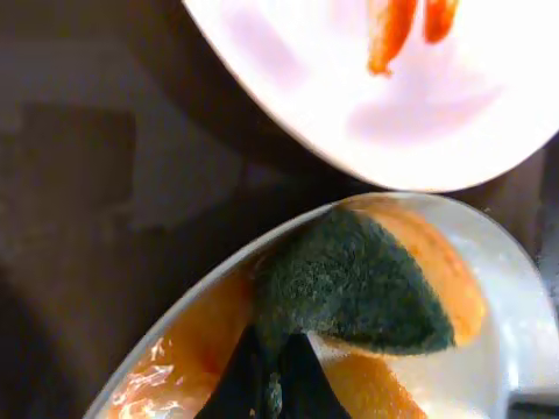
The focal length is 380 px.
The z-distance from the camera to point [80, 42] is 8 centimeters.
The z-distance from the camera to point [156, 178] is 9 centimeters.
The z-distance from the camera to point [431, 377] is 14 centimeters.
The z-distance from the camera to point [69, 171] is 8 centimeters.
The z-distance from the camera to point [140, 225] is 9 centimeters.
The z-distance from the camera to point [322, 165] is 11 centimeters.
